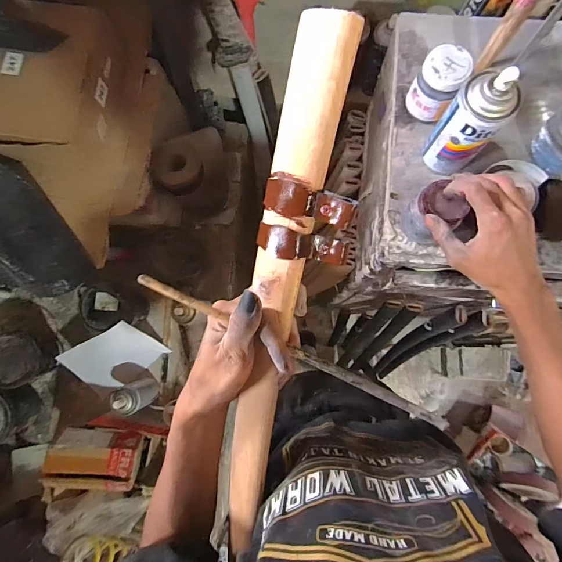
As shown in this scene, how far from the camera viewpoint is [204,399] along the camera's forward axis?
272 mm

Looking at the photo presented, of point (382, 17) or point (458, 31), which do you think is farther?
point (382, 17)

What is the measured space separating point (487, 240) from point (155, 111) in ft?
2.30

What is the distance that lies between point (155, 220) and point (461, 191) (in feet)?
2.09

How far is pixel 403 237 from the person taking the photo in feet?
1.54

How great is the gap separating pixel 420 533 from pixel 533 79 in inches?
24.00

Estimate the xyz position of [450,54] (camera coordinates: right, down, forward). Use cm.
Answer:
(21.6, -28.8, 42.7)

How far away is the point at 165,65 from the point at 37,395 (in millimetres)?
867

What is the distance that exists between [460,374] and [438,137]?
1.21 m

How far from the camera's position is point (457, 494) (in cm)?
28.8

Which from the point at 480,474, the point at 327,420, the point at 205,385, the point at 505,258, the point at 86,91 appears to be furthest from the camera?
the point at 480,474

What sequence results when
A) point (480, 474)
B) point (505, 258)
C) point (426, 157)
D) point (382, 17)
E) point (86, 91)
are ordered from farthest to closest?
1. point (480, 474)
2. point (382, 17)
3. point (86, 91)
4. point (426, 157)
5. point (505, 258)

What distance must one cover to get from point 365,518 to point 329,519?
1.12 inches

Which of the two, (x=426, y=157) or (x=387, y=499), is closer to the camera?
(x=387, y=499)

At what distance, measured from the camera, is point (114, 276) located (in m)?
0.79

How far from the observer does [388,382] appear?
1.34 meters

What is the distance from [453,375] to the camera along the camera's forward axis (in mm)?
1389

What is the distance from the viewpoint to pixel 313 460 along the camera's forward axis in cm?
33.6

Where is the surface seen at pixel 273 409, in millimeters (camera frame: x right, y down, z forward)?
(-7, 116, 305)

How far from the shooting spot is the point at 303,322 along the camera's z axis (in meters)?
1.43

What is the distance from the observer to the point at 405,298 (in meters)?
0.76

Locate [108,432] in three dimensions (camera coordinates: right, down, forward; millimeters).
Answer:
(-386, 338, 752)

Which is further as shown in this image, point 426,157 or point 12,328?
point 12,328
